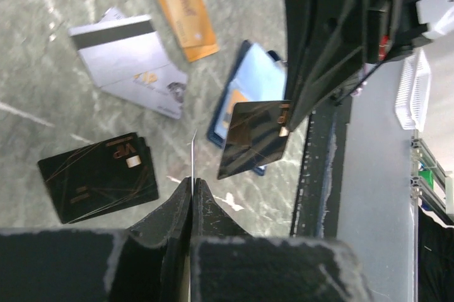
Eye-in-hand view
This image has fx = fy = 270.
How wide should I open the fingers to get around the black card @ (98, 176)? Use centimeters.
About 5.5 centimeters.
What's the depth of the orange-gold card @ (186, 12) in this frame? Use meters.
0.312 meters from the camera.
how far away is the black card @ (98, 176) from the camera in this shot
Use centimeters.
It's about 23.4 centimeters away.
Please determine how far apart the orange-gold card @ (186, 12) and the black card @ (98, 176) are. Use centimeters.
20.9 centimeters
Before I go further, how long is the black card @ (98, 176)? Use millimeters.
I make the black card @ (98, 176) about 89 millimeters.
